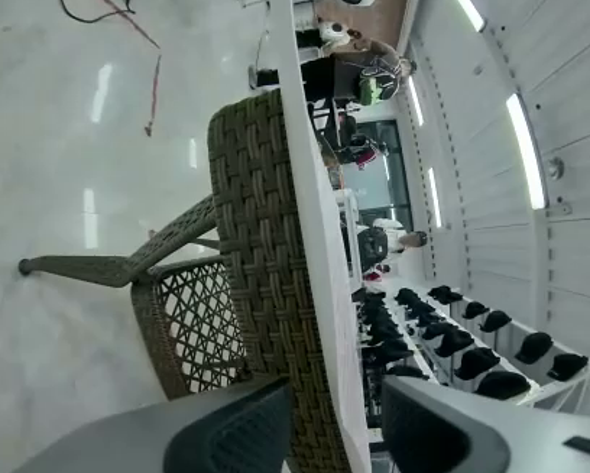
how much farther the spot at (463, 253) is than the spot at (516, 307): 4.7 ft
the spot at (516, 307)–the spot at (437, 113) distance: 12.5 ft
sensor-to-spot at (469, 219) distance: 10.0 ft
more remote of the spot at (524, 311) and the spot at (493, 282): the spot at (493, 282)
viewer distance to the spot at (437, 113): 11.6 ft
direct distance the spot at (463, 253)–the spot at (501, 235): 3.7 ft
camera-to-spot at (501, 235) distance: 7.3 ft
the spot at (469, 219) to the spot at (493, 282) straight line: 3.9 ft
